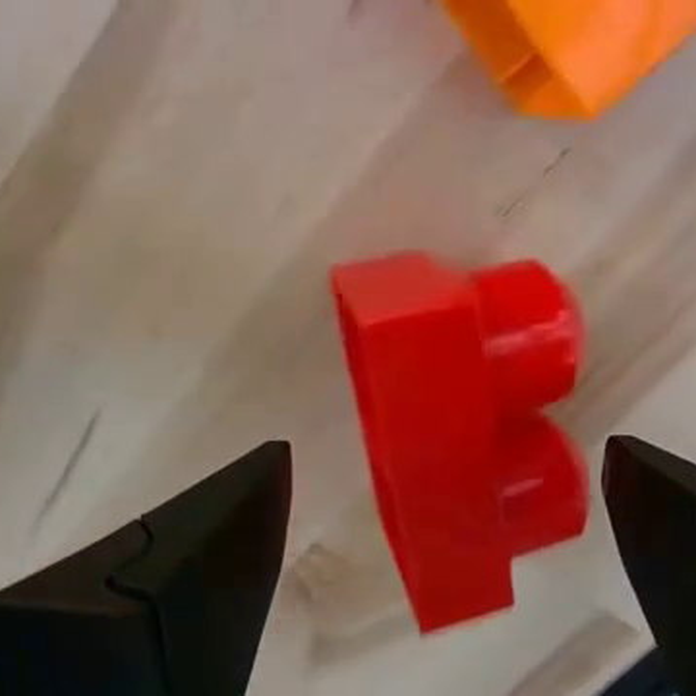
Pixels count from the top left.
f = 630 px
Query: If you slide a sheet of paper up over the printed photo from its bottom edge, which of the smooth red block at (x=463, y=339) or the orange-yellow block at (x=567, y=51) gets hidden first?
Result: the smooth red block
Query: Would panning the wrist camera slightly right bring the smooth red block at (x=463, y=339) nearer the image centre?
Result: yes
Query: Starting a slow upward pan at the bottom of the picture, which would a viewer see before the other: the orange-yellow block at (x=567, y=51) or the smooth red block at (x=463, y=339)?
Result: the smooth red block
